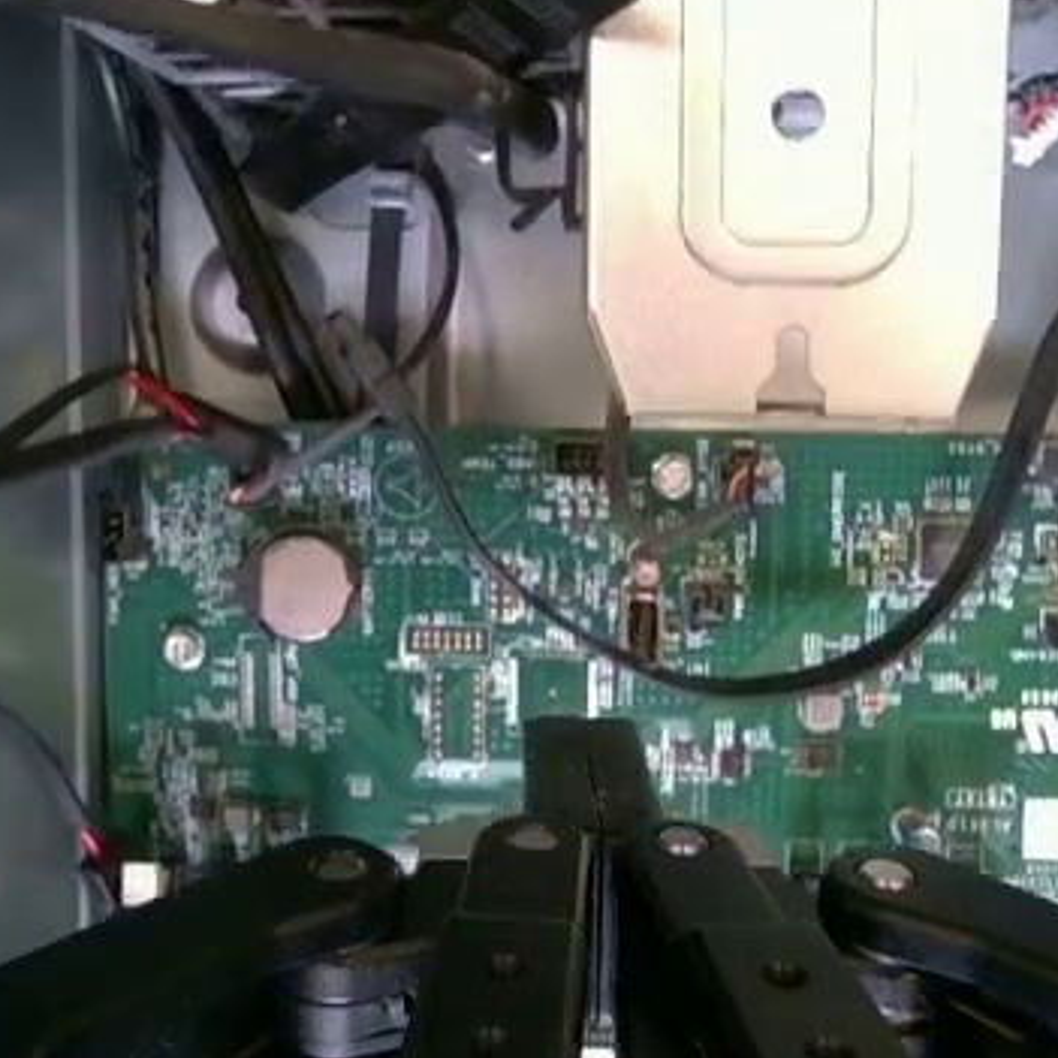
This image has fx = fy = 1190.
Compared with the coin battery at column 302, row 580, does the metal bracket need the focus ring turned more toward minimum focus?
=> yes
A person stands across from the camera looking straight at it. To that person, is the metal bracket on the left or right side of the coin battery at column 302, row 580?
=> left
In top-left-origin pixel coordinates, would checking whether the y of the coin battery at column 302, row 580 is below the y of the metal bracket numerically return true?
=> no
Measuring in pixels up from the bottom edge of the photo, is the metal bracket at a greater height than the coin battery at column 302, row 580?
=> yes
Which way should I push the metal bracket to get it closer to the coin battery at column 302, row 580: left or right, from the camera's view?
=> left
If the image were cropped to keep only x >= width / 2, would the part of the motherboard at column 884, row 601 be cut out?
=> no
